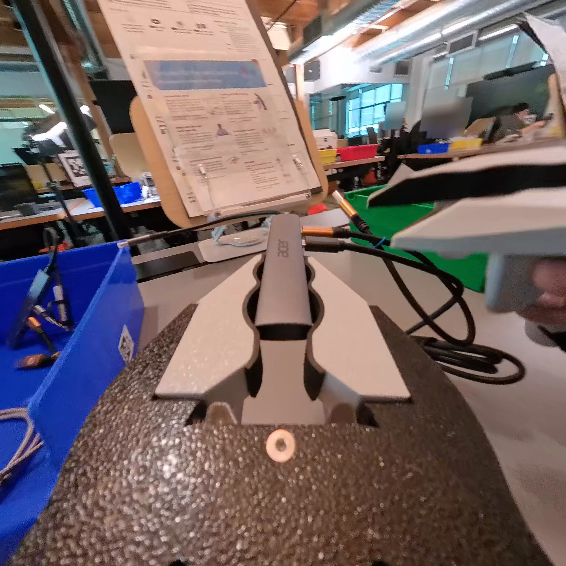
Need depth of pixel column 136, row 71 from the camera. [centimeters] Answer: Roughly 38.5 centimeters
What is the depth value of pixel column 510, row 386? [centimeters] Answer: Roughly 19.8 centimeters
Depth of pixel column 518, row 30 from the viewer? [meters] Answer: Roughly 4.896 meters
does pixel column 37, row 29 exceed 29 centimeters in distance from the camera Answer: Yes
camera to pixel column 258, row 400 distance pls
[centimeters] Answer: Roughly 21.0 centimeters
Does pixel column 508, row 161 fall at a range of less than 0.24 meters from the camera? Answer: Yes
